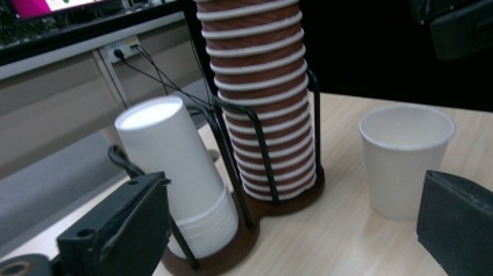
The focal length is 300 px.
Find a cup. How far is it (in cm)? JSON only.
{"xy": [406, 131], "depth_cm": 28.3}
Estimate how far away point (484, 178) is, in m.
0.308
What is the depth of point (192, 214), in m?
0.248
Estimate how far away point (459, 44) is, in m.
0.160
